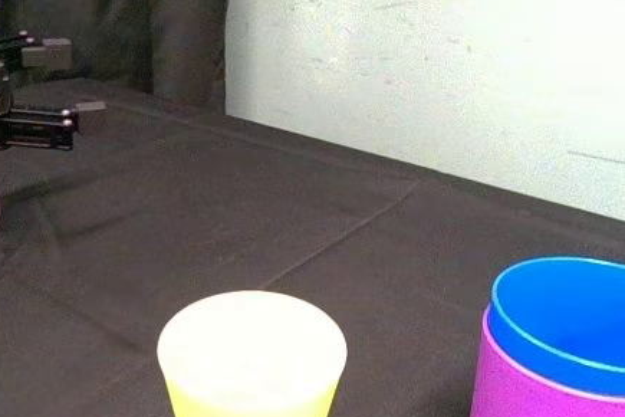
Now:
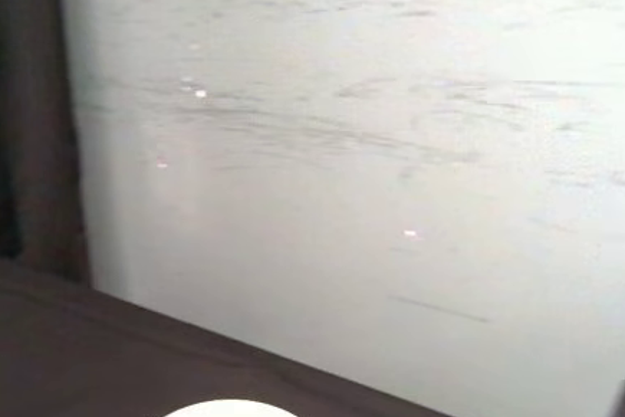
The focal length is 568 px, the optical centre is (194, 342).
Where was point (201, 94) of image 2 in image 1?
out of view
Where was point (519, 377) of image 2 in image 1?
out of view
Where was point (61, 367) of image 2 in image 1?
[214, 172]
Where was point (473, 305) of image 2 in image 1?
out of view
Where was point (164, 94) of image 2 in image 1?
out of view
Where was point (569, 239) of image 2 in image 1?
out of view
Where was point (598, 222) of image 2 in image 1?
out of view
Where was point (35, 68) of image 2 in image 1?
out of view
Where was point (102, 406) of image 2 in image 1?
[262, 203]
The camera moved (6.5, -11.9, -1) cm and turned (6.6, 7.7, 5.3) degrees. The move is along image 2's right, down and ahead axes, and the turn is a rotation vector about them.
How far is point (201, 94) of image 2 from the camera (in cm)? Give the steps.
Match in image 1: out of view, so can't triangulate
Depth ≈ 78.5 cm
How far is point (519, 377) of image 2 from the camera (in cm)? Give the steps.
Match in image 1: out of view, so can't triangulate
Depth ≈ 67.9 cm
